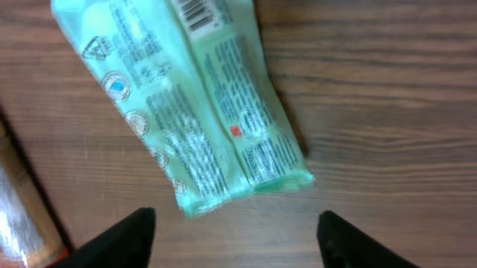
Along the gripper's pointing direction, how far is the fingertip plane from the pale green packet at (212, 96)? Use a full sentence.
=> The forward distance from the fingertips along the gripper's pointing direction to the pale green packet at (212, 96) is 3.9 cm.
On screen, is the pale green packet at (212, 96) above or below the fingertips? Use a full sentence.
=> The pale green packet at (212, 96) appears above the fingertips in the image.
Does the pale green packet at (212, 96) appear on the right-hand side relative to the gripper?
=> No.
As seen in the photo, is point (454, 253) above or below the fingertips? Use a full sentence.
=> Point (454, 253) appears below the fingertips in the photo.
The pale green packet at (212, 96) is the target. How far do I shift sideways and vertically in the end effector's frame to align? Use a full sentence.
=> The in-plane displacement from the gripper axis to the pale green packet at (212, 96) amounts to 1.1 cm left and 3.9 cm up.
